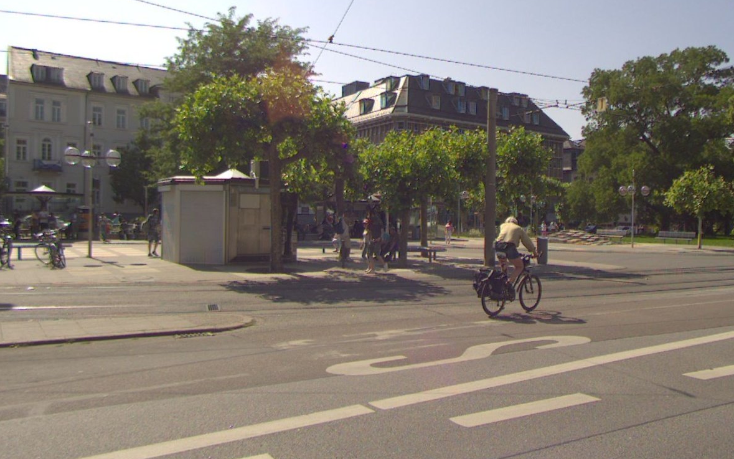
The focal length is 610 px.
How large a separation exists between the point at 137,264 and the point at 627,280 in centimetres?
1502

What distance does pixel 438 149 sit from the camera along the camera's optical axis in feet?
67.8

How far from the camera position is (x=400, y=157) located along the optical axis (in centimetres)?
2086

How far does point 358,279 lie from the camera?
16.9 metres

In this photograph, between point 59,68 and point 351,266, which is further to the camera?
point 59,68

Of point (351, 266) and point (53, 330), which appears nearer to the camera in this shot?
point (53, 330)

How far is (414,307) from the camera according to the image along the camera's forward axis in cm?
1180

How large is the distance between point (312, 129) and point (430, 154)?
4.51m

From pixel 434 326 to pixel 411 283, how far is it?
22.9 feet

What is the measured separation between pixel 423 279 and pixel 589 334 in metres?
8.78

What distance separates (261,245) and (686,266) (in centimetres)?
1524

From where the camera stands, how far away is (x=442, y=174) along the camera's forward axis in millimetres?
20712

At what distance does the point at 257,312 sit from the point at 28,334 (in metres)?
3.56

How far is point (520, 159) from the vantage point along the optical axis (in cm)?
2266

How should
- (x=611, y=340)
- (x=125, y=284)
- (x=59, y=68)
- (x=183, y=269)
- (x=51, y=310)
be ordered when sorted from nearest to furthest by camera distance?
(x=611, y=340) < (x=51, y=310) < (x=125, y=284) < (x=183, y=269) < (x=59, y=68)

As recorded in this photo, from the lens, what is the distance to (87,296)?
1303 centimetres

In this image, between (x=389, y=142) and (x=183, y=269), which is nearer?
(x=183, y=269)

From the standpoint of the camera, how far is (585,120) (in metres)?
70.1

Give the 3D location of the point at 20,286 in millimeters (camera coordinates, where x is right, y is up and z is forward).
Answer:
(-8290, -1306, 14899)

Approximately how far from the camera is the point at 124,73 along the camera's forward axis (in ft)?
230

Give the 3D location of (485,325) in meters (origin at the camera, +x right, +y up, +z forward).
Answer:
(1.84, -1.43, 9.53)

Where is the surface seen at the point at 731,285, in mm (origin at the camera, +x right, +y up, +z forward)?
(9529, -1408, 15870)

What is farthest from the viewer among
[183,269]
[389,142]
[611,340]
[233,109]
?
[389,142]
